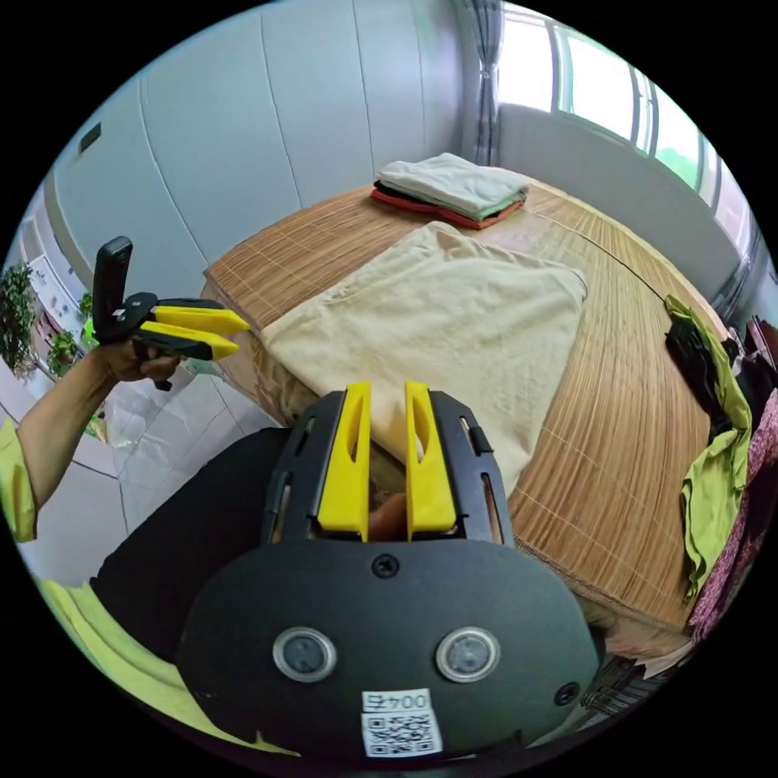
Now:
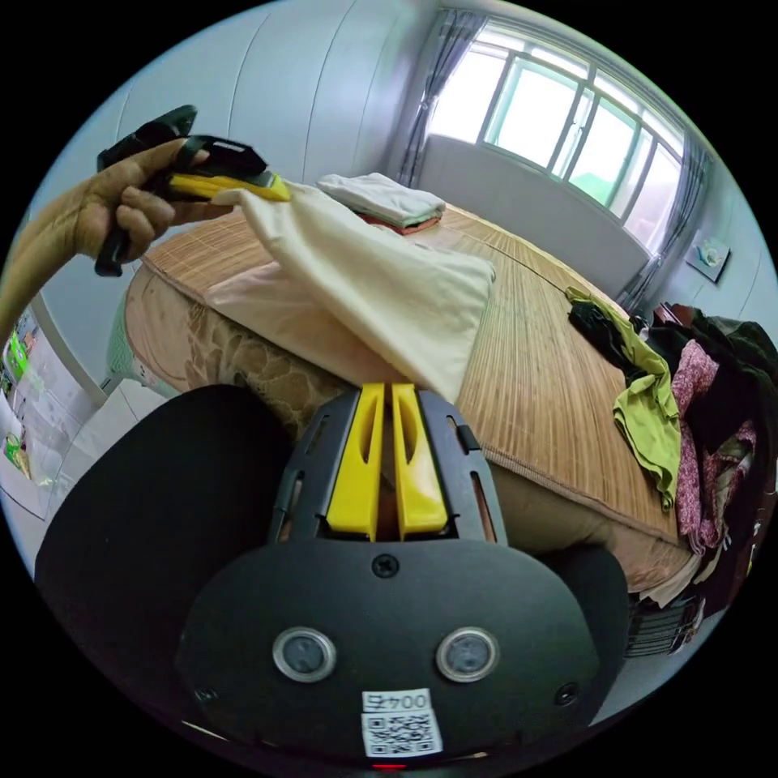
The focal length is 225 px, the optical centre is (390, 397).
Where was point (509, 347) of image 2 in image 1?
[586, 400]
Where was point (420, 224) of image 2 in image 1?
[500, 212]
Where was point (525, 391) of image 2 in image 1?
[588, 466]
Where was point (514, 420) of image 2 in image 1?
[558, 508]
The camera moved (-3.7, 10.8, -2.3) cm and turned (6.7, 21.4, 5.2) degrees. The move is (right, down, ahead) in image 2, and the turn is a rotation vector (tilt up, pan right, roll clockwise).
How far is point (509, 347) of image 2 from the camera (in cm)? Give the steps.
In image 1: (586, 400)
Lens distortion: too large to triangulate
Depth: about 36.6 cm
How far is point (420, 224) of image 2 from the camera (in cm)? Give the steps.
In image 1: (500, 212)
Lens distortion: too large to triangulate
Depth: about 69.6 cm
